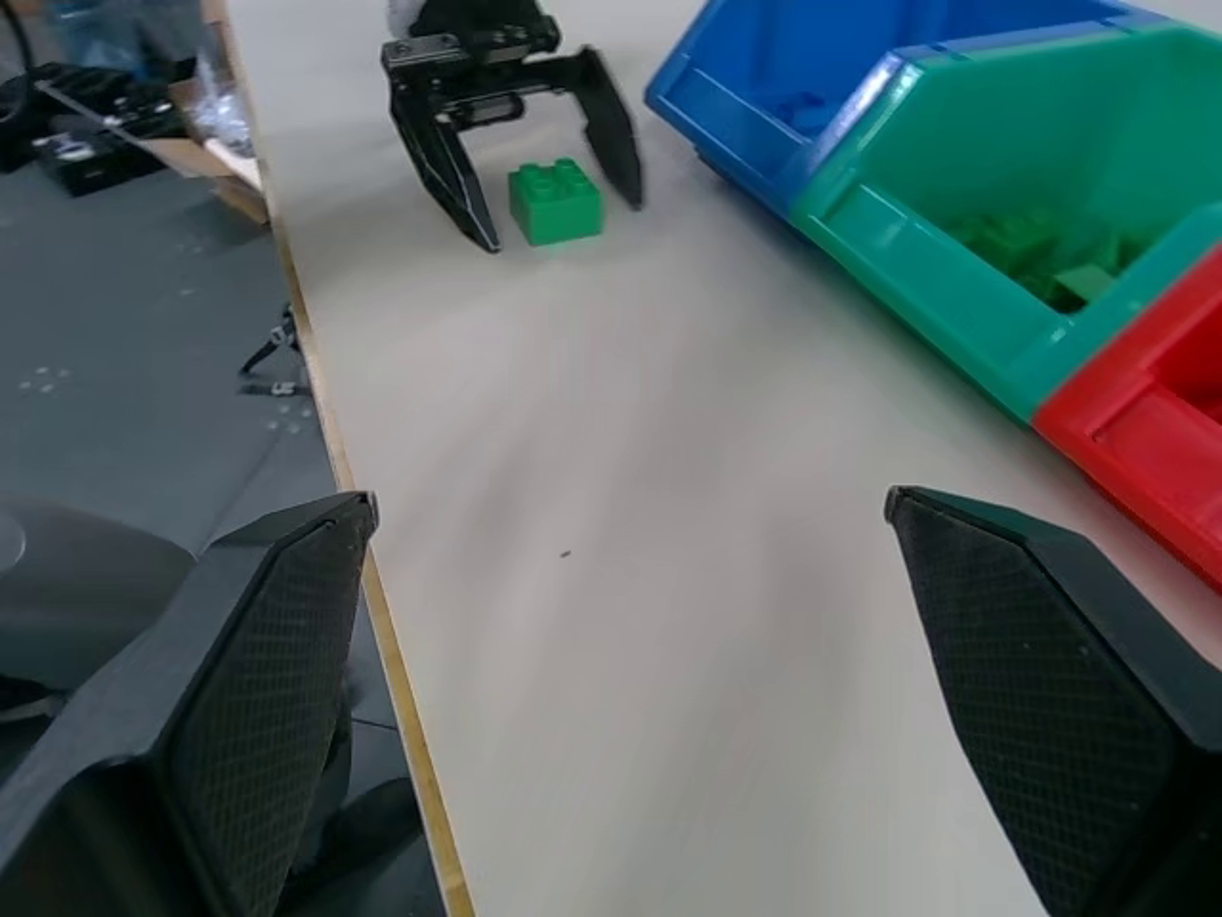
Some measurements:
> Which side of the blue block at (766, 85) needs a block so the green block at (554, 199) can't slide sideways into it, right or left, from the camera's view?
Left.
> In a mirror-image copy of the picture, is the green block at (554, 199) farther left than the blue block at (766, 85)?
No.
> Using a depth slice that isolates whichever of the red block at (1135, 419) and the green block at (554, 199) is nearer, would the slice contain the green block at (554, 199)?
No.
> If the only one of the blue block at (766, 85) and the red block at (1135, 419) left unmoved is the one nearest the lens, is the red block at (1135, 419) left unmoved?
Yes.
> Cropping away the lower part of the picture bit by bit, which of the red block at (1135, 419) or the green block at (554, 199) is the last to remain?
The green block.
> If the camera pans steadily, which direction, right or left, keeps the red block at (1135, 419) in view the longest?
Right.
